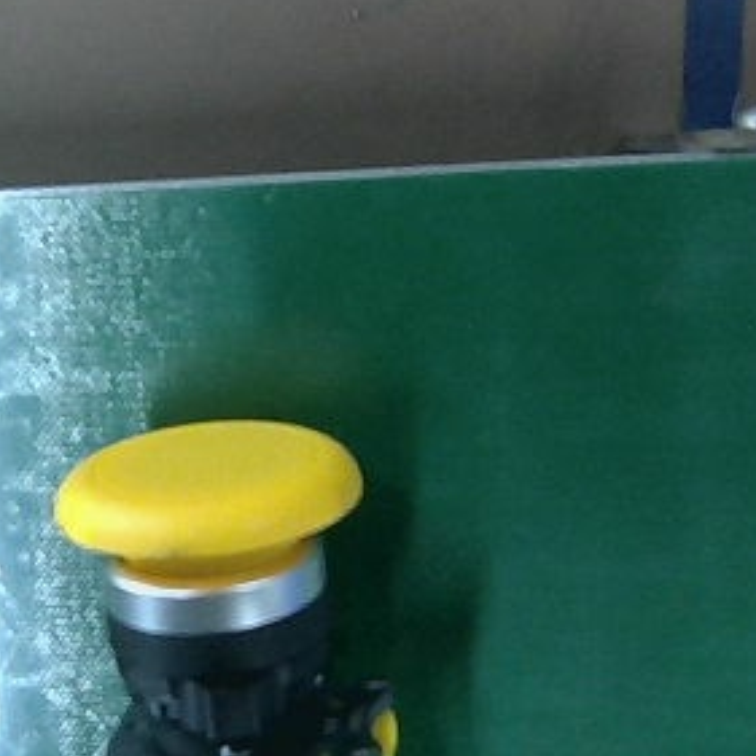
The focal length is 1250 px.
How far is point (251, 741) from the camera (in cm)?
16.0
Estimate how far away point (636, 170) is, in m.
0.166
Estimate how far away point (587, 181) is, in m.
0.167
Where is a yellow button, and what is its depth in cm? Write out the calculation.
Position in the image: (211, 504)
Endpoints: (58, 518), (360, 488)
Apparent size = √((360 − 58)² + (518 − 488)²) = 303 px
Real size ≈ 4.0 cm
Depth = focal length × real size ÷ apparent size = 1250 × 4.0 ÷ 303 = 16.5 cm
